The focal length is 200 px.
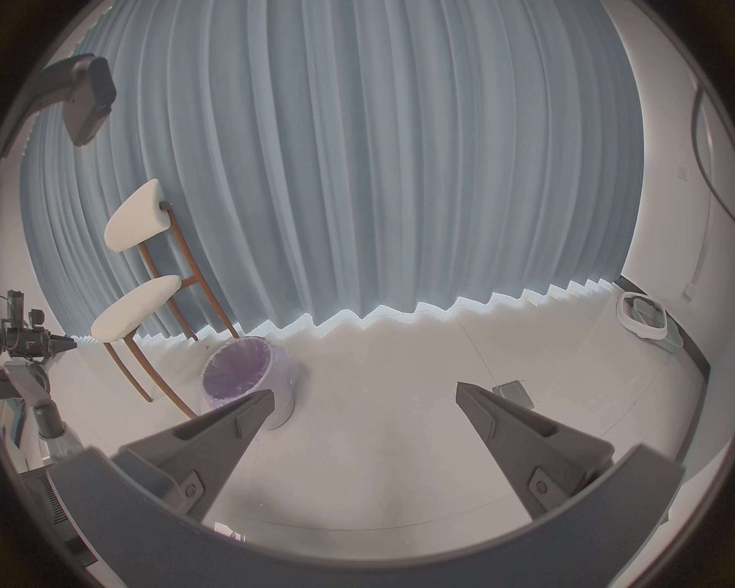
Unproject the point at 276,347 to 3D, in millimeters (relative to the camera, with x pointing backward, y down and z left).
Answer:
(-516, 146, 251)

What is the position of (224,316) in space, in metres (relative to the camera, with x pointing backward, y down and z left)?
(-0.774, 0.095, 0.638)

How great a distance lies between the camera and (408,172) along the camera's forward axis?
585mm

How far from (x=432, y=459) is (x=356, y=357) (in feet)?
1.482

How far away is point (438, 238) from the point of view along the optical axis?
751 mm

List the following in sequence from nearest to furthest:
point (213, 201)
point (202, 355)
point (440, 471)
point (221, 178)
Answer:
point (440, 471), point (221, 178), point (213, 201), point (202, 355)

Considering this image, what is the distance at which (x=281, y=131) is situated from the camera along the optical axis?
1.579ft

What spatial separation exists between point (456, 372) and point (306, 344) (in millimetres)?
627

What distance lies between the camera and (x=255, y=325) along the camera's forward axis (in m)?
0.908

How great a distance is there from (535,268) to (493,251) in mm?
318

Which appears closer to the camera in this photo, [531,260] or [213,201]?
[213,201]

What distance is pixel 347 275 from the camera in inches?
33.33

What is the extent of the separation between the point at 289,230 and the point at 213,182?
14.97 inches

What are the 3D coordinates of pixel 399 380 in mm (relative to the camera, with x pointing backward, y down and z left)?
(-659, 301, -116)

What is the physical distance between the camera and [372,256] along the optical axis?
31.59 inches

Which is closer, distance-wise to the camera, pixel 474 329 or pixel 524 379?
pixel 524 379

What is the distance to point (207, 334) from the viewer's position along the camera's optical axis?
90.0 cm

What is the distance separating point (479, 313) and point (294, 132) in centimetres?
108.5

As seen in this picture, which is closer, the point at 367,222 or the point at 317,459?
the point at 317,459

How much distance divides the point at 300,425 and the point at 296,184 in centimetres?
77.9

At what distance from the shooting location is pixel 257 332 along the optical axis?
0.901 meters

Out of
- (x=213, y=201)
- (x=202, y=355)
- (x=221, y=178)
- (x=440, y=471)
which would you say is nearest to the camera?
(x=440, y=471)

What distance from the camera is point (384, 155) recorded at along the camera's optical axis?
57.0cm
